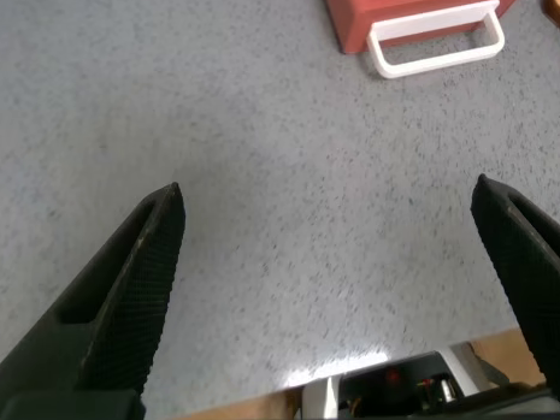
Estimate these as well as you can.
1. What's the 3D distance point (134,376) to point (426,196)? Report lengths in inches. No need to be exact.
16 in
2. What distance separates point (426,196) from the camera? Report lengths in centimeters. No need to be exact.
43 cm
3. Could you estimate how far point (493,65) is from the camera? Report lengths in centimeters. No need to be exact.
46 cm
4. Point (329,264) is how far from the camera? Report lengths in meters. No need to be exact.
0.41 m
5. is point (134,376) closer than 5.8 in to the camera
yep
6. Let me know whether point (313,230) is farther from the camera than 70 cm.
nope
